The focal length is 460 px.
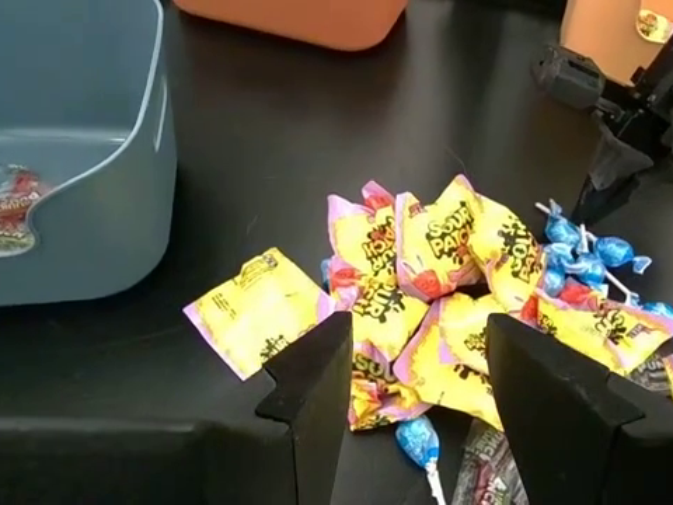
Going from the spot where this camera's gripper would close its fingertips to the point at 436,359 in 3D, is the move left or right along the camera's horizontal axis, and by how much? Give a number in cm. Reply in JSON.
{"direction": "right", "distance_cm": 3.4}

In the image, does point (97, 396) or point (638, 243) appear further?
point (638, 243)

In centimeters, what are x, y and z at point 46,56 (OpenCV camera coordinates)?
(-20.1, -13.6, 33.5)

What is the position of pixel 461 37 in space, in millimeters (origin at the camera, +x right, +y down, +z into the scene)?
(141, -241, 497)

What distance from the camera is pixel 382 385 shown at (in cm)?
24.1

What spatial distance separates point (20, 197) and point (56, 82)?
88 mm

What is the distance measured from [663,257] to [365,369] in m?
0.25

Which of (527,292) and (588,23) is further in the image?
(588,23)

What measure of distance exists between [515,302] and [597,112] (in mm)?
138

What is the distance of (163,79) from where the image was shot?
28.6 cm

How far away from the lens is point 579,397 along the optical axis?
6.2cm

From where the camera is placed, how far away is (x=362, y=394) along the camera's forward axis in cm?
24.2

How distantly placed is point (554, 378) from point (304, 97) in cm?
40.4

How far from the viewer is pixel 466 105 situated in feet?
1.40

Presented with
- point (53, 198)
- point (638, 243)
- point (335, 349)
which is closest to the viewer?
point (335, 349)

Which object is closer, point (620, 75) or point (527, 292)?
point (527, 292)

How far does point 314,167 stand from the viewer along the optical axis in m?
0.38

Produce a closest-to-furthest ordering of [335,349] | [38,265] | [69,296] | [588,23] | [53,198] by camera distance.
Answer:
[335,349]
[53,198]
[38,265]
[69,296]
[588,23]

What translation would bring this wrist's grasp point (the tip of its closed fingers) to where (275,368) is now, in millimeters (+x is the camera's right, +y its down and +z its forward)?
(-30, -1, -32)

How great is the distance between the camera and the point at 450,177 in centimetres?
36.8

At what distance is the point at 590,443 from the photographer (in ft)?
0.19

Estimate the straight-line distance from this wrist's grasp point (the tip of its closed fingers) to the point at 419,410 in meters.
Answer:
0.15

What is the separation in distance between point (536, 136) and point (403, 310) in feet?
0.80

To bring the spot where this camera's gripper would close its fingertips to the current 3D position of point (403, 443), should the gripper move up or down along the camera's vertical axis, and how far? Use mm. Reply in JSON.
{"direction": "down", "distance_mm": 83}

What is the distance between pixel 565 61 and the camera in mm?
253

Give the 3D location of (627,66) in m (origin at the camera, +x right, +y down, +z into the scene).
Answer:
(0.256, -0.164, 0.375)

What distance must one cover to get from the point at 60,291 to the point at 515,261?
26.6cm
